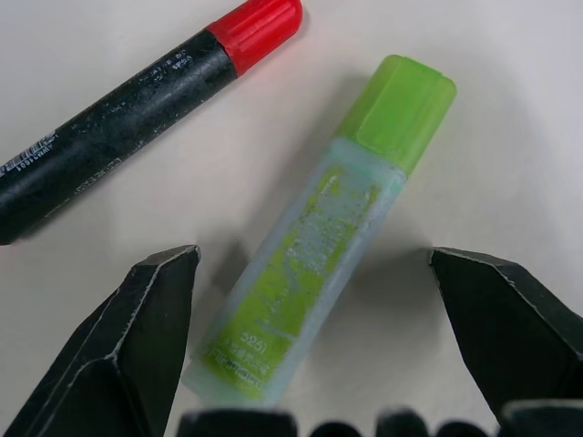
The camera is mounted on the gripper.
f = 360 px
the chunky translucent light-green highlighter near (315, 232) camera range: 9.0 cm
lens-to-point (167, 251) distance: 9.0 cm
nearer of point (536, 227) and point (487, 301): Point (487, 301)
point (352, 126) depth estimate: 9.7 cm
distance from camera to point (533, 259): 10.3 cm
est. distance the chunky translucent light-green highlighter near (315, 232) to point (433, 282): 4.0 cm
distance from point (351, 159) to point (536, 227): 6.1 cm
